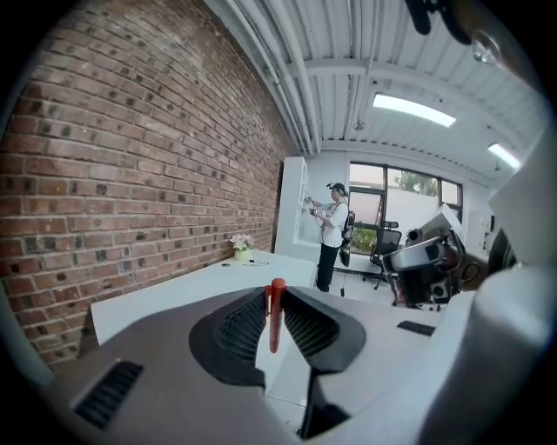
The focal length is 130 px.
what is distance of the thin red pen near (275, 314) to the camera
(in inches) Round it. 4
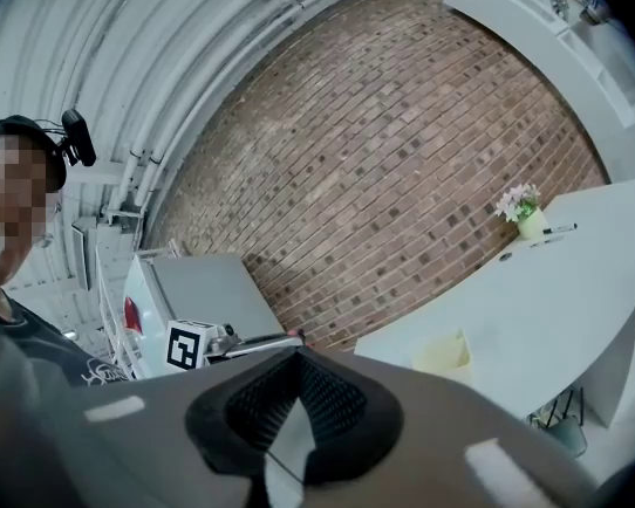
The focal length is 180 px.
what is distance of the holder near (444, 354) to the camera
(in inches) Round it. 16
